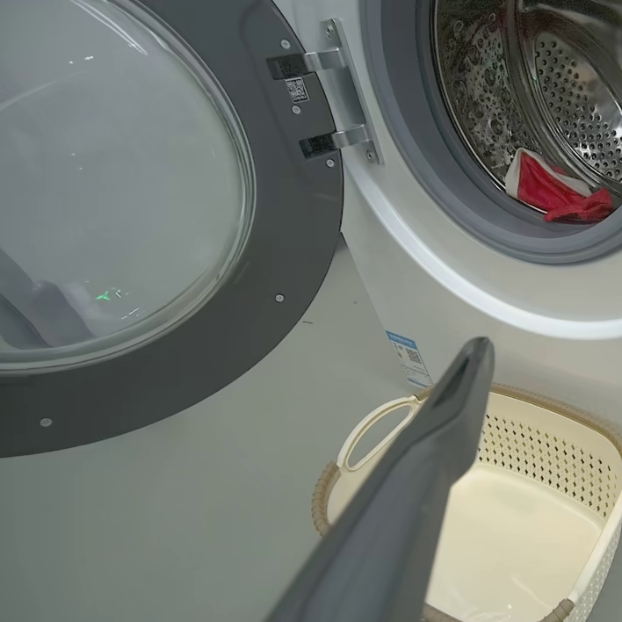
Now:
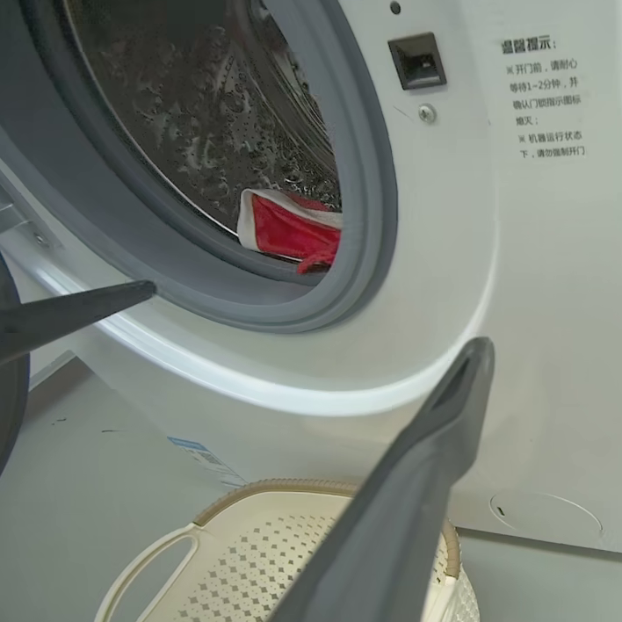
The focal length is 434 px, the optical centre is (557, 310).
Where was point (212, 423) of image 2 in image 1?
[435, 325]
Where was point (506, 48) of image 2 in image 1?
out of view
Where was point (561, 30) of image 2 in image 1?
out of view
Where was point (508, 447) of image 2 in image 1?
out of view
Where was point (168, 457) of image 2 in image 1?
[357, 352]
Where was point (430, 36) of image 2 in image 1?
out of view
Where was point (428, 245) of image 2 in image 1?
out of view
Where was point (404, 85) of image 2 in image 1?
out of view
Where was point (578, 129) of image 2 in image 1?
out of view
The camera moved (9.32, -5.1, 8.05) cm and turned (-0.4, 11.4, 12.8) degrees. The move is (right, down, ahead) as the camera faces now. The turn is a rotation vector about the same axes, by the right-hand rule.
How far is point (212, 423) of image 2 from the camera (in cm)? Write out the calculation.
In image 1: (435, 325)
Lens distortion: too large to triangulate
Depth by eye ≈ 41.5 cm
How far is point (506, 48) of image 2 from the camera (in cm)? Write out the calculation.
In image 1: out of view, so can't triangulate
Depth by eye ≈ 15.2 cm
